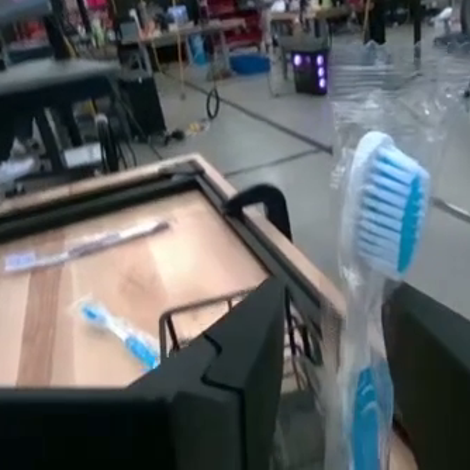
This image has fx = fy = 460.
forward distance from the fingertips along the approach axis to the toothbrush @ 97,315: 252 millimeters
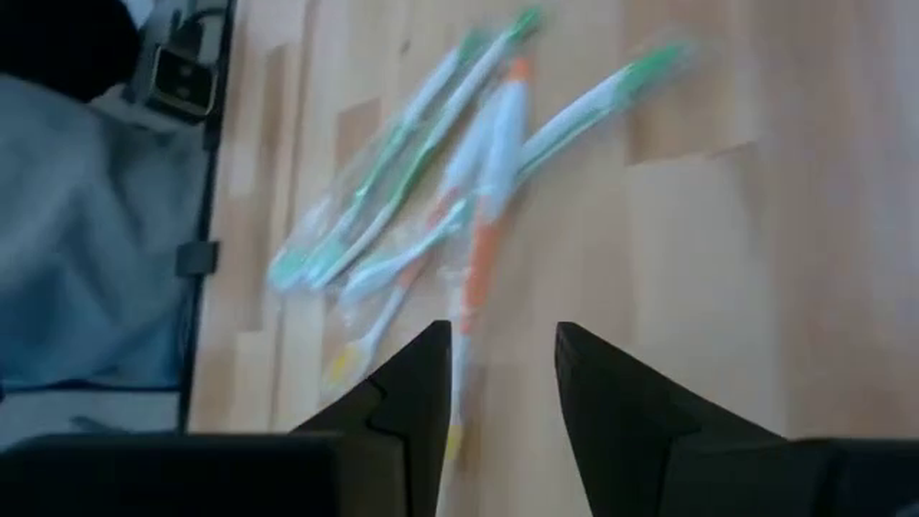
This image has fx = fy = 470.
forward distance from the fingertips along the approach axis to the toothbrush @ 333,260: 150 millimeters
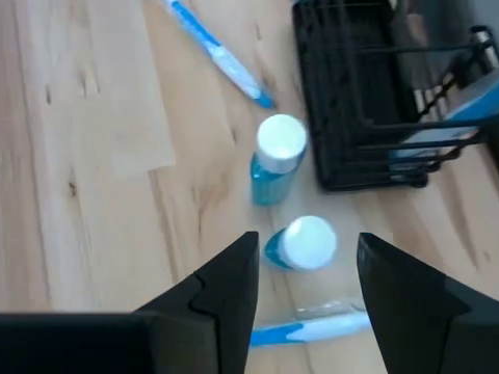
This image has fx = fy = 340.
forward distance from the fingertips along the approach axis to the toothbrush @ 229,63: 174 millimeters
